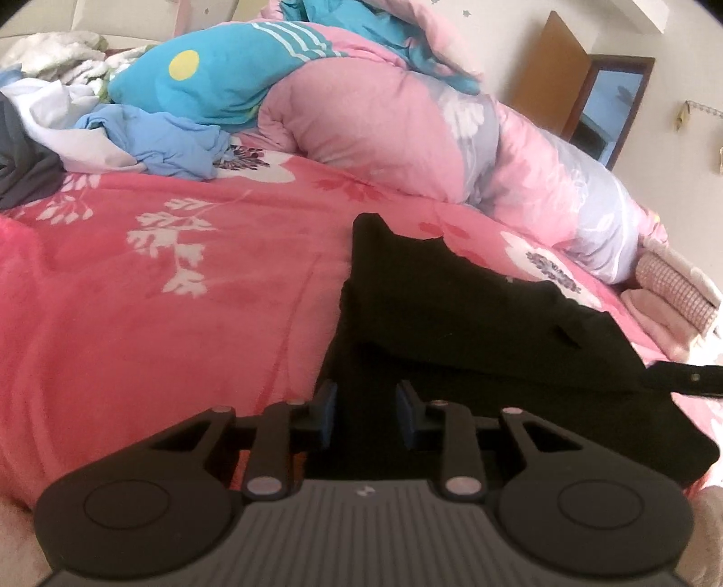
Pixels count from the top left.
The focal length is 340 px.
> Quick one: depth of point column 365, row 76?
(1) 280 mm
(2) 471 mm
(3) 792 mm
(2)
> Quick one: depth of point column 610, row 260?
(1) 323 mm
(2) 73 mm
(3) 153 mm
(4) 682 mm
(4)
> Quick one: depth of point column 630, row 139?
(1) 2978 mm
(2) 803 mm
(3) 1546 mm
(3)
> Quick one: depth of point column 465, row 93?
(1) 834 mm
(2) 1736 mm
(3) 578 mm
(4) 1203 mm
(3)
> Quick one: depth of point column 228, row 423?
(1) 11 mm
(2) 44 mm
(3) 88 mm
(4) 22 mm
(3)
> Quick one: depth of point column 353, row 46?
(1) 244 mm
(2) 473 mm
(2)
